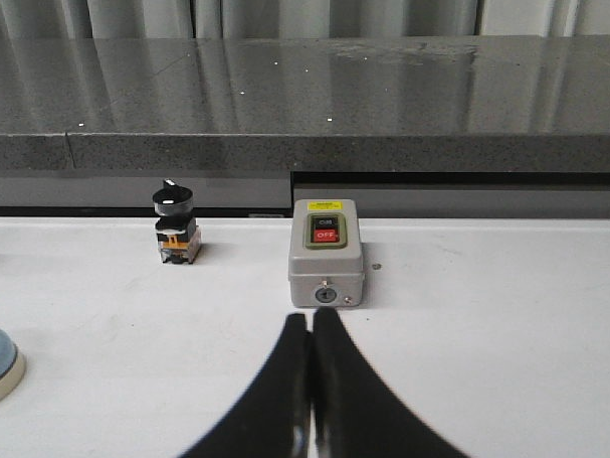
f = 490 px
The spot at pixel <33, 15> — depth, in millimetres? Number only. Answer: 1119
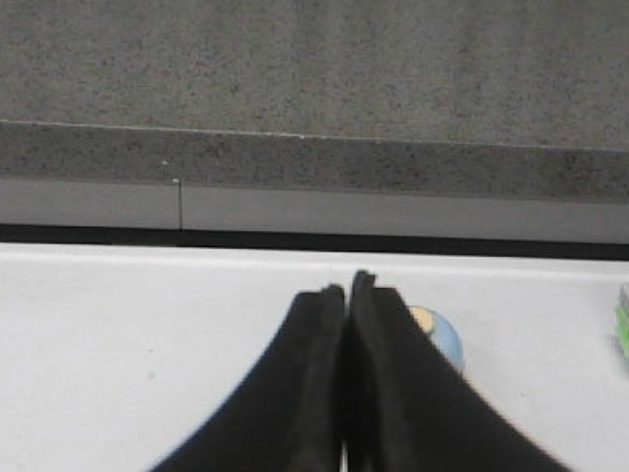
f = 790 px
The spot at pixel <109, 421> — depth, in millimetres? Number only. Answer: 437
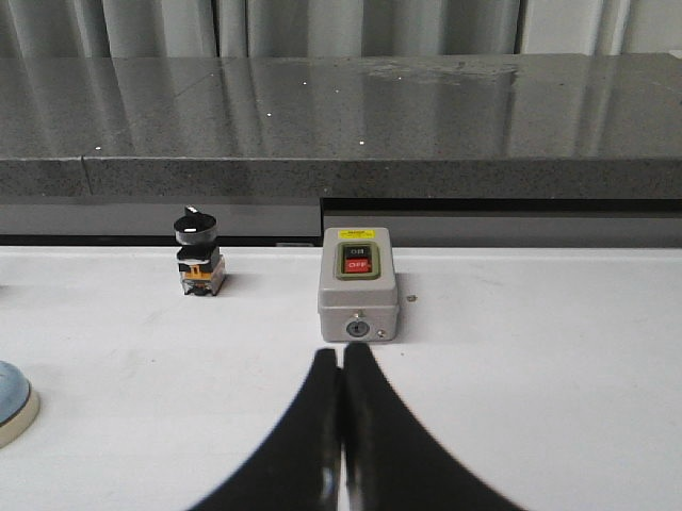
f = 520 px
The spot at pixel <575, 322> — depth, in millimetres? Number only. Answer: 414
